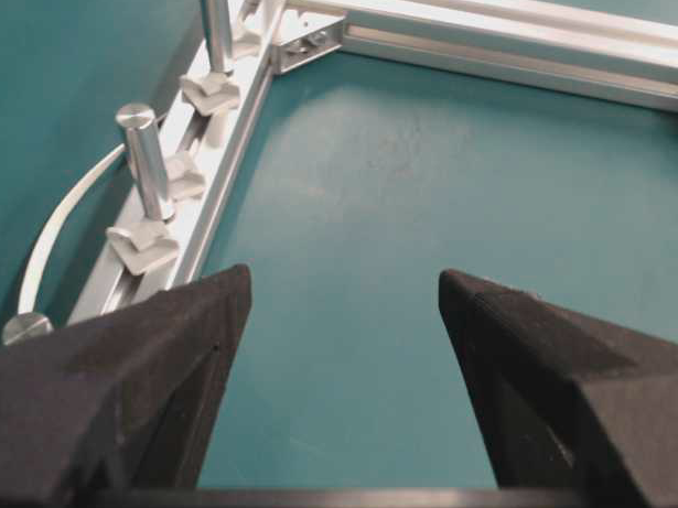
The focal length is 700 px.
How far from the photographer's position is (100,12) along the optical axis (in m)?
0.369

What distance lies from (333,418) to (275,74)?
0.573 ft

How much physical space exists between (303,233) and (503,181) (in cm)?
9.7

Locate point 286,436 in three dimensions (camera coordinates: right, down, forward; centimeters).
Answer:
(-1.9, 6.7, 25.5)

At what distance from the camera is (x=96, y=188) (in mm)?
308

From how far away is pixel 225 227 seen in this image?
0.987ft

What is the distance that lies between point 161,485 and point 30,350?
0.035 meters

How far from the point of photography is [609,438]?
0.285 ft

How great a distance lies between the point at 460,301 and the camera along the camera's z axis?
14.7 centimetres

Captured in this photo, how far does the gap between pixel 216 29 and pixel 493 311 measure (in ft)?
0.683

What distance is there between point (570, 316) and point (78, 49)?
1.022 ft

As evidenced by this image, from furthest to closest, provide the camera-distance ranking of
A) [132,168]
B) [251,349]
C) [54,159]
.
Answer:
[54,159], [251,349], [132,168]

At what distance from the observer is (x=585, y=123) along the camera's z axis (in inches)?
13.72

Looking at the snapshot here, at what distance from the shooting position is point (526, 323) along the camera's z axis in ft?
0.381

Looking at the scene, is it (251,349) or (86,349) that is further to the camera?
(251,349)

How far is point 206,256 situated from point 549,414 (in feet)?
0.695

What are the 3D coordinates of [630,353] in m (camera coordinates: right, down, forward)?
(0.041, 0.014, 0.100)

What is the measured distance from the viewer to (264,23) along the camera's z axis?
32.9 centimetres

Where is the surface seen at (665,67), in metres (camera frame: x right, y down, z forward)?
(0.155, -0.089, 0.334)

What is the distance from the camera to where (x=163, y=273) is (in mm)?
252

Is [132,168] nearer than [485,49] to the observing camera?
Yes

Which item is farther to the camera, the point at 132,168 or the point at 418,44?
the point at 418,44

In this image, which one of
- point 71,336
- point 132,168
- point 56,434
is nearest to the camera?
point 56,434
